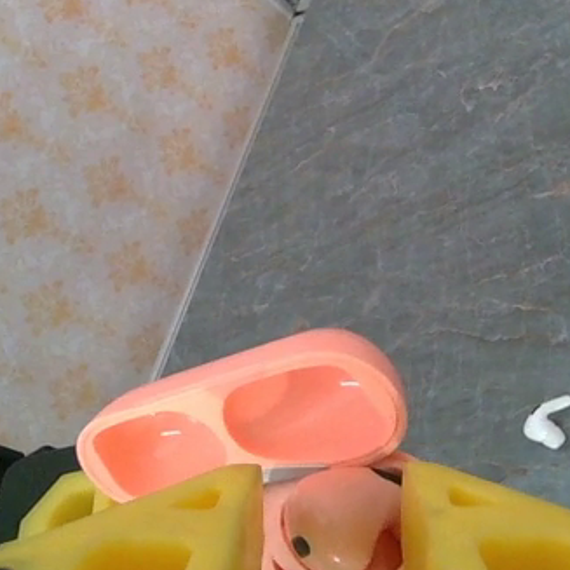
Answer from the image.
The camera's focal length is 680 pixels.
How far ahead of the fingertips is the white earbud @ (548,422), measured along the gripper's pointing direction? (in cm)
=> ~22.5 centimetres
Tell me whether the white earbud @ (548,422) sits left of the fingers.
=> No
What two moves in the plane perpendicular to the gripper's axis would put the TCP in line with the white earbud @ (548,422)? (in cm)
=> Right by 11.9 centimetres, then down by 18.3 centimetres
